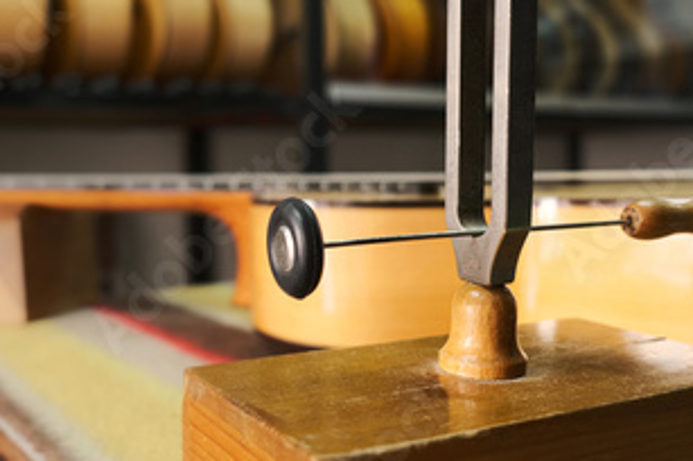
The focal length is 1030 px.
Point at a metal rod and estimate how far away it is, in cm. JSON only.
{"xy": [468, 233], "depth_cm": 33.6}
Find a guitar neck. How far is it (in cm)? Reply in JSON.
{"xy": [174, 197], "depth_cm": 63.2}
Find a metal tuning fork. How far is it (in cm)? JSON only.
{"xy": [511, 145], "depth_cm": 32.5}
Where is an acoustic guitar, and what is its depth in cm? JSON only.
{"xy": [427, 270], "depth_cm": 51.1}
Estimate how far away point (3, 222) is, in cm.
68.3
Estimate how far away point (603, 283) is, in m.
0.482
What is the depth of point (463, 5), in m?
0.334
